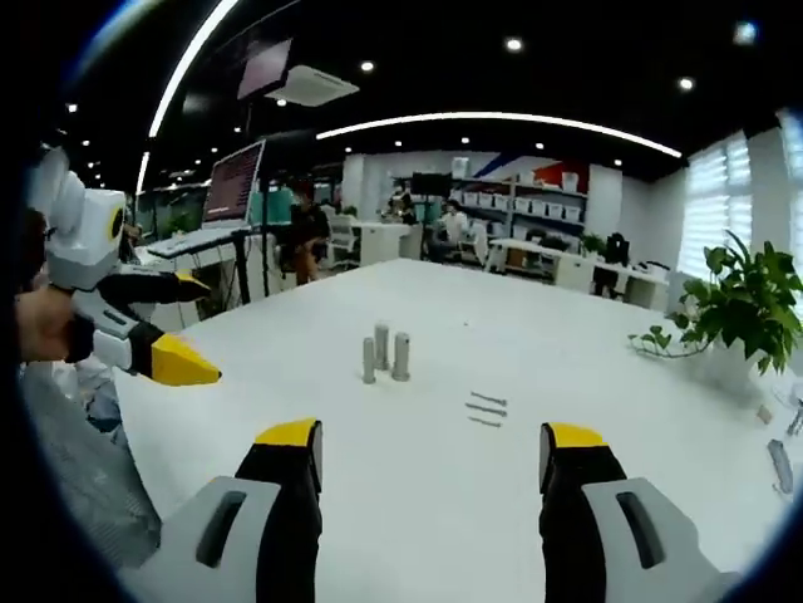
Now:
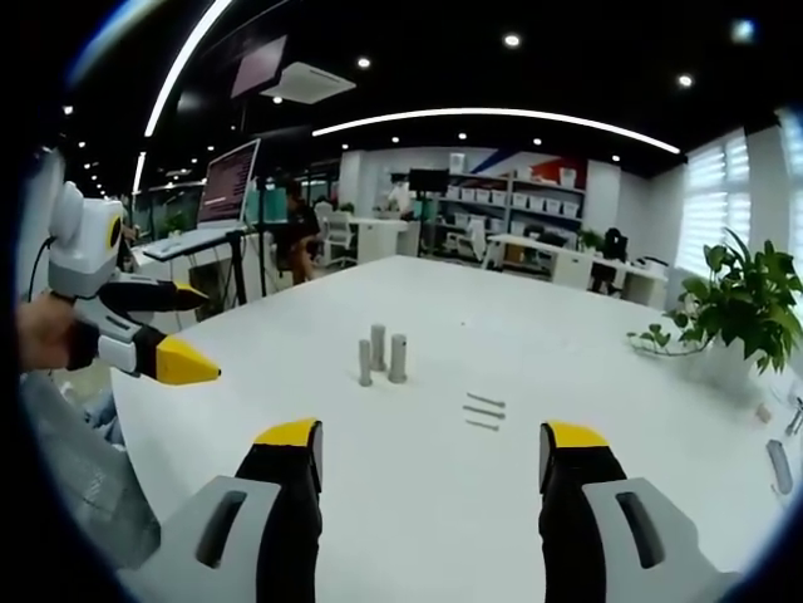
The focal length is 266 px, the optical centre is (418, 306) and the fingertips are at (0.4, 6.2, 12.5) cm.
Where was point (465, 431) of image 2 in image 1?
[466, 430]
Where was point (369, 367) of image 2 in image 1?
[373, 365]
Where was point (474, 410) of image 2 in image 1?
[477, 407]
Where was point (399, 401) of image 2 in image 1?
[402, 399]
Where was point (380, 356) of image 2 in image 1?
[384, 354]
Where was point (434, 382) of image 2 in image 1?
[437, 381]
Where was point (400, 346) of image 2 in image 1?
[403, 344]
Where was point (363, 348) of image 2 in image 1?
[367, 347]
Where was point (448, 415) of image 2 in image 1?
[450, 414]
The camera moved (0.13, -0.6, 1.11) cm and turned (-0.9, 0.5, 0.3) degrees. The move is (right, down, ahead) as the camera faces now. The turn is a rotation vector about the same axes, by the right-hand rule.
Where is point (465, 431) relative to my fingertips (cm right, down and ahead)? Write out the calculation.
In image 1: (466, 430)
Lens distortion: small
With the camera's turn undone = (466, 430) rotated by (0.9, -0.5, -0.3) degrees = (464, 425)
Disparity in y = 425 - 431 = -6 px, too small to triangulate
Depth ≈ 27.0 cm
Right of the camera ≈ 5.2 cm
Down from the camera ≈ 13.9 cm
From the fingertips = (right, down, depth) - fingertips = (5.2, 13.9, 27.0) - (0.4, 6.2, 12.5) = (4.8, 7.7, 14.5) cm
Between the fingers? no
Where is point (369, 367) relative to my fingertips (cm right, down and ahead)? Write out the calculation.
In image 1: (373, 365)
Lens distortion: small
With the camera's turn undone = (373, 365) rotated by (0.9, -0.5, -0.3) degrees = (371, 361)
Disparity in y = 361 - 367 = -6 px, too small to triangulate
Depth ≈ 33.9 cm
Right of the camera ≈ -6.4 cm
Down from the camera ≈ 8.0 cm
From the fingertips = (right, down, depth) - fingertips = (-6.4, 8.0, 33.9) - (0.4, 6.2, 12.5) = (-6.8, 1.8, 21.4) cm
Between the fingers? no
